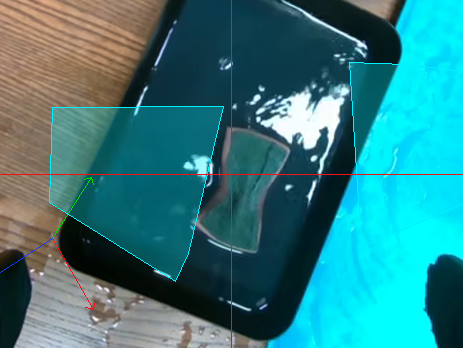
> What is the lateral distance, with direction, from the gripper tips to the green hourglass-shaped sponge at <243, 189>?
1 cm right
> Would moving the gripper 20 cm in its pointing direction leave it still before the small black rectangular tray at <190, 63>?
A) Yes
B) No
A
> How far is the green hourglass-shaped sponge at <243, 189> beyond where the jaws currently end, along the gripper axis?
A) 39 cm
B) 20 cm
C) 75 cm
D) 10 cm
B
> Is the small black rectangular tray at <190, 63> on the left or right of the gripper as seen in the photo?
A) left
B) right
A
